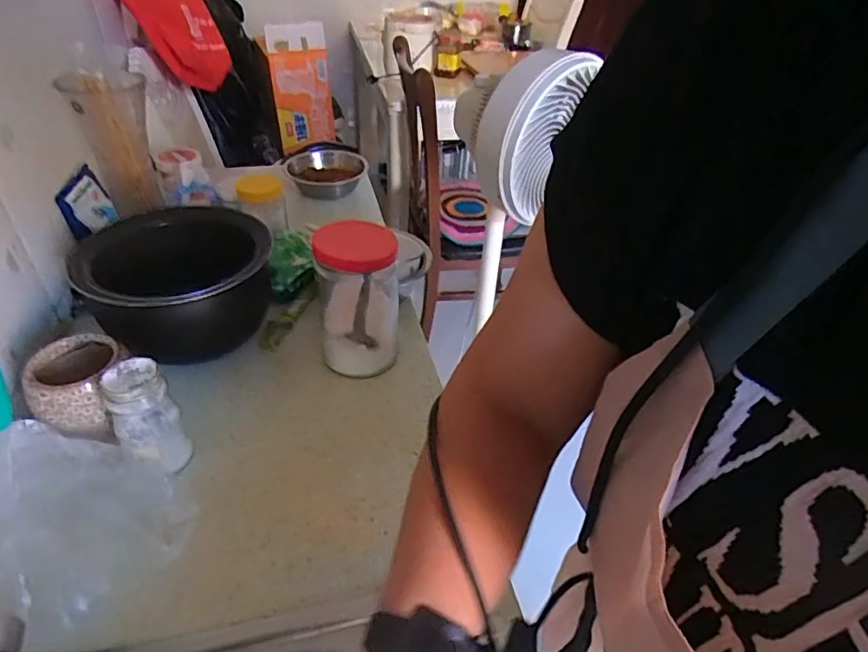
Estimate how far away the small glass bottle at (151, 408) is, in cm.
53.7
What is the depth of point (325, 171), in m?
1.09
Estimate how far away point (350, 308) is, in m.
0.62
